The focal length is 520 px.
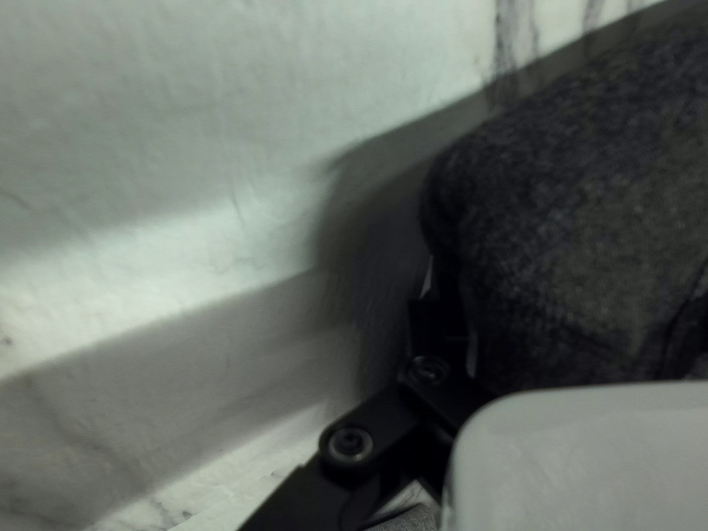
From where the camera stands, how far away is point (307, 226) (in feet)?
0.44

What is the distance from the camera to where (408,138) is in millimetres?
131

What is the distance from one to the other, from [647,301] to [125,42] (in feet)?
0.37

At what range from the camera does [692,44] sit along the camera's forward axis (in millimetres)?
116

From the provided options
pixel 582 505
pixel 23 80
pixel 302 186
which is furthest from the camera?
pixel 302 186

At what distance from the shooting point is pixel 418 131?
132 mm

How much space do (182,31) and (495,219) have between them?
6.8 centimetres

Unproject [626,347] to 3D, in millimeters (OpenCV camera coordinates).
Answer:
(61, 18, 112)

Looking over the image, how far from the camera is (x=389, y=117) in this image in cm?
12.3

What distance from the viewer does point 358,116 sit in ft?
0.39

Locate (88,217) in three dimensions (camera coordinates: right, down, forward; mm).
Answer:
(-50, -9, 102)

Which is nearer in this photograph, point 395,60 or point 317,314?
point 395,60

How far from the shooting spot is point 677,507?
2.31 inches

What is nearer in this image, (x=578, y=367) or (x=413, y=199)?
(x=578, y=367)

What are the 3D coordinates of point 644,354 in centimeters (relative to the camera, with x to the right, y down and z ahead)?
(6.7, 2.1, 11.6)

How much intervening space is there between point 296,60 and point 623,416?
0.274ft

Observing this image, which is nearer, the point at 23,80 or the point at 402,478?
the point at 23,80

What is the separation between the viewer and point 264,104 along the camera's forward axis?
0.342ft

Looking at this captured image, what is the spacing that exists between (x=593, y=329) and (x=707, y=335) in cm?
4.5

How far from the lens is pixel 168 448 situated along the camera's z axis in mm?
170

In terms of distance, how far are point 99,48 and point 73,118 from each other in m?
0.01

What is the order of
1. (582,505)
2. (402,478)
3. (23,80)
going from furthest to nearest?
(402,478), (23,80), (582,505)

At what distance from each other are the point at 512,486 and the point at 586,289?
0.183 ft
